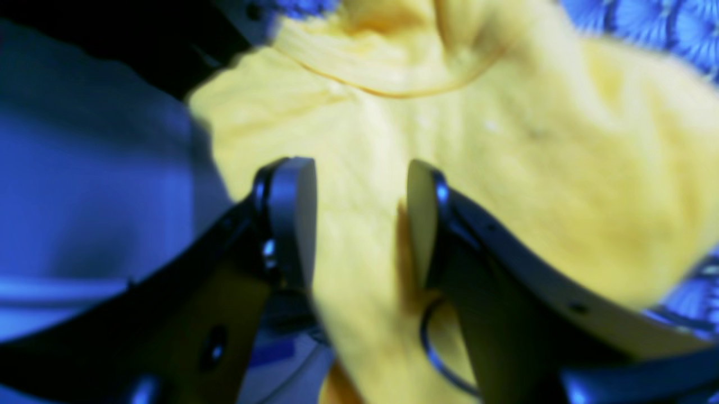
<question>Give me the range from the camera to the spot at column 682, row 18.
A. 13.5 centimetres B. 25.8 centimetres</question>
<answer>A.</answer>
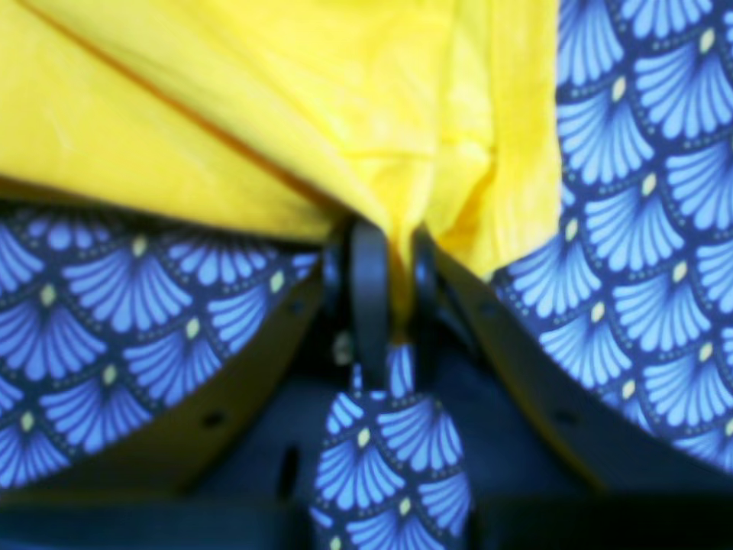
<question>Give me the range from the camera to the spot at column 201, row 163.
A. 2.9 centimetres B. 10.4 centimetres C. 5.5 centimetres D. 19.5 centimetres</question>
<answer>B.</answer>
